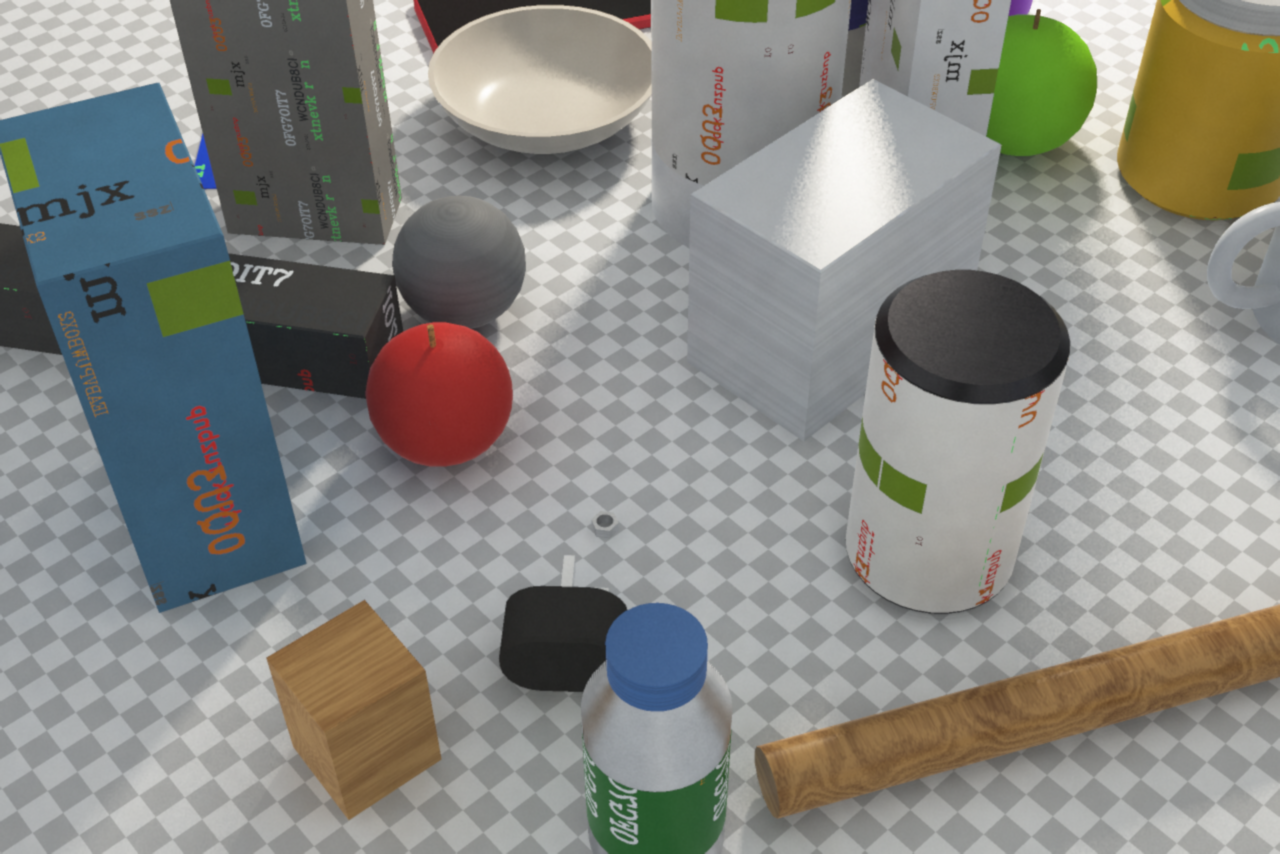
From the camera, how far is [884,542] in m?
0.581

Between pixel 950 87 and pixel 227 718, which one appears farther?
pixel 950 87

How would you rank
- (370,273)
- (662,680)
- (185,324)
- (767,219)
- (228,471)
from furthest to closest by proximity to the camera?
1. (370,273)
2. (767,219)
3. (228,471)
4. (185,324)
5. (662,680)

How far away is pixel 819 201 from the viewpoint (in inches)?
24.59

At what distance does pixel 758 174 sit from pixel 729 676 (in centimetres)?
20.3

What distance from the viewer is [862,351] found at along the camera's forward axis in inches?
25.91

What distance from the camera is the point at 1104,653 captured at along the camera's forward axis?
562 mm

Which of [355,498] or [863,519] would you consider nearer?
[863,519]

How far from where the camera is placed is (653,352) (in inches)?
27.66

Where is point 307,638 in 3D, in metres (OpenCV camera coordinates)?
(-0.112, 0.071, 0.527)

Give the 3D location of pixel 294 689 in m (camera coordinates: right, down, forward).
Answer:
(-0.113, 0.086, 0.513)

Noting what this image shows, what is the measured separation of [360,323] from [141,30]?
334 mm

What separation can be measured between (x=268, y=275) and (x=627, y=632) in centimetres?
29.8

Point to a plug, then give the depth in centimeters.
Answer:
(557, 633), 55.5 centimeters

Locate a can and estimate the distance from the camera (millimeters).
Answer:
(952,437), 527 millimeters

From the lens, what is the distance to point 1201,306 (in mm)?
721

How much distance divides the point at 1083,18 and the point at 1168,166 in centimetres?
17.9

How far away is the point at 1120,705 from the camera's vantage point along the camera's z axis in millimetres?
549

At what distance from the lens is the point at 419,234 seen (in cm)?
67.6
